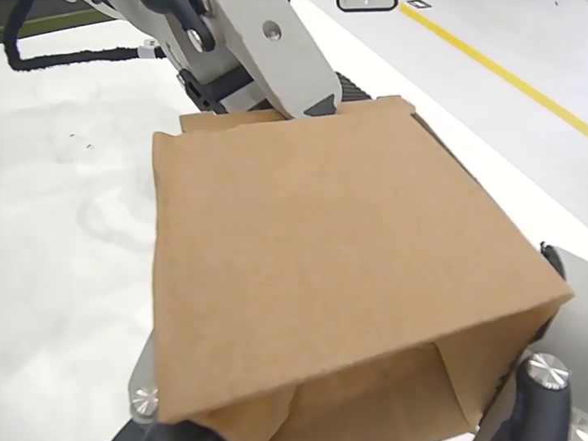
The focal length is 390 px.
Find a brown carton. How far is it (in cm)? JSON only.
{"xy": [347, 300], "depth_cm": 7.4}
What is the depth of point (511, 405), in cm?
8.0
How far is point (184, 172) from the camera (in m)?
0.099
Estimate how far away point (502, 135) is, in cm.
157.5
